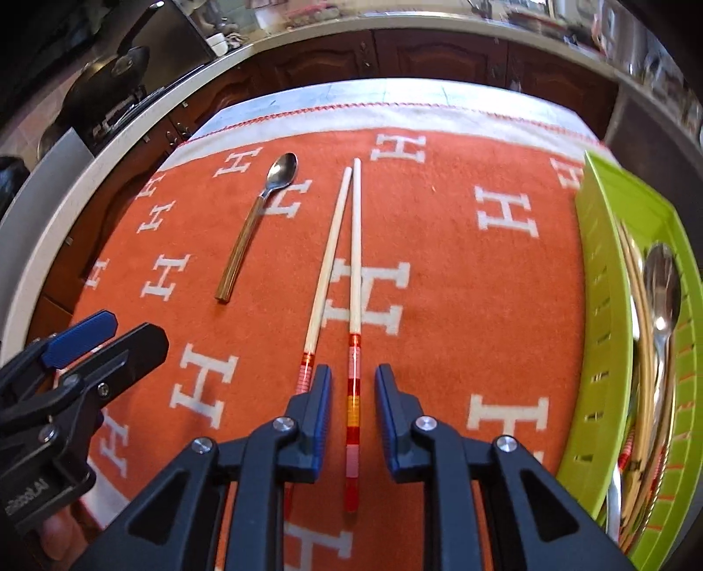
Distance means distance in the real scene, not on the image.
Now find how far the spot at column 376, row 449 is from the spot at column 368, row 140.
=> 245 mm
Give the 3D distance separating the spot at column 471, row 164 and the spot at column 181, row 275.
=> 254 mm
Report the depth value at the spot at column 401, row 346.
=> 133 mm
